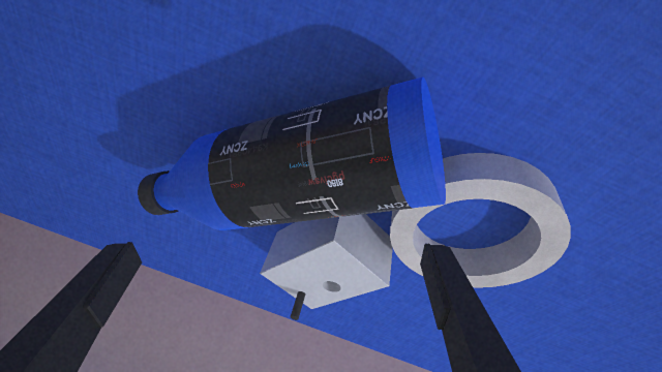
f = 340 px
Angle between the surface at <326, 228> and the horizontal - 90°
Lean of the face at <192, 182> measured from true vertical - 51°
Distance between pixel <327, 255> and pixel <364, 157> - 10.2 cm
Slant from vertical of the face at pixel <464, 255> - 0°
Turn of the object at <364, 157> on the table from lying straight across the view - 22°
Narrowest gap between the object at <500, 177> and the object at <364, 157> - 0.4 cm
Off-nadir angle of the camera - 44°
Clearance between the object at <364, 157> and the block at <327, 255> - 2.1 cm
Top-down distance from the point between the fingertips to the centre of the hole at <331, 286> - 14.4 cm
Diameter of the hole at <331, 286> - 1.4 cm
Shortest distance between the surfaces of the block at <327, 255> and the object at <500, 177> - 0.9 cm
